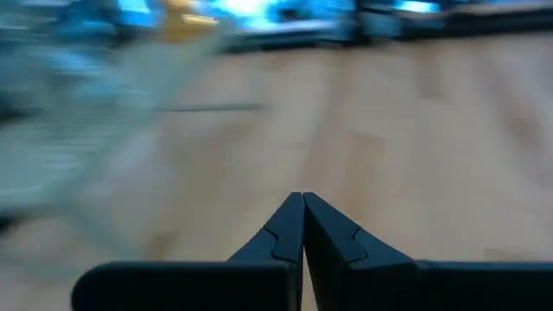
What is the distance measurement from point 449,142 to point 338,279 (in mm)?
325

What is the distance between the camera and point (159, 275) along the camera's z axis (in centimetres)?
3.5

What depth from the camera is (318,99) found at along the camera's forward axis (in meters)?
0.445

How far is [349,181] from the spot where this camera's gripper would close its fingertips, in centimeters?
20.7

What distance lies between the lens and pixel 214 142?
0.404m

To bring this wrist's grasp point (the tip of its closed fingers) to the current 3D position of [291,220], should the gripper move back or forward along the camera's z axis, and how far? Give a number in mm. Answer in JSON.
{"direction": "back", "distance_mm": 30}

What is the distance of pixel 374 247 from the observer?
0.210 feet

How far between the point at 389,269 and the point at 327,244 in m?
0.030

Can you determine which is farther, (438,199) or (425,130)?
(425,130)

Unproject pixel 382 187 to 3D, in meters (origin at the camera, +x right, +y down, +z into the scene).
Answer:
(0.109, 0.031, 0.292)

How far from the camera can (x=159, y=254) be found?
0.275m

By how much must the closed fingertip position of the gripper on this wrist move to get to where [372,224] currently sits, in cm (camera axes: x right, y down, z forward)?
(7.8, 4.3, 15.2)

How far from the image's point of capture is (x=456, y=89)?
0.403 m

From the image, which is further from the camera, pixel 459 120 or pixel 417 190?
pixel 459 120

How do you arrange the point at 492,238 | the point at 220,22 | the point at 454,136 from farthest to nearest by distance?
the point at 220,22 > the point at 454,136 > the point at 492,238

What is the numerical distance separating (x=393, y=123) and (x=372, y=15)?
30.6cm

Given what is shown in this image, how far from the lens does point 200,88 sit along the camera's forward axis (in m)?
0.550

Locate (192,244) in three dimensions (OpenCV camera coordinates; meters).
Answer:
(-0.086, 0.086, 0.279)

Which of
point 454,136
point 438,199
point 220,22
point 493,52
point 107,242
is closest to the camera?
point 438,199

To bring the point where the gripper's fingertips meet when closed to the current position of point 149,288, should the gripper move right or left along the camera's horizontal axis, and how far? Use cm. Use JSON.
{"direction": "left", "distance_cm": 2.7}

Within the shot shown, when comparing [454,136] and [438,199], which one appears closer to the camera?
[438,199]

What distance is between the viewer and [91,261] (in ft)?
0.927

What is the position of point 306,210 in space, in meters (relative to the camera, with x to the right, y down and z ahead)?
(0.009, 0.016, 0.089)

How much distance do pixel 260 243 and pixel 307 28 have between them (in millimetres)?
629

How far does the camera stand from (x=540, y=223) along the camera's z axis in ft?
0.770

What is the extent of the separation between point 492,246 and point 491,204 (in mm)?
46

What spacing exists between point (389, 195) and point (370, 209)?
26 millimetres
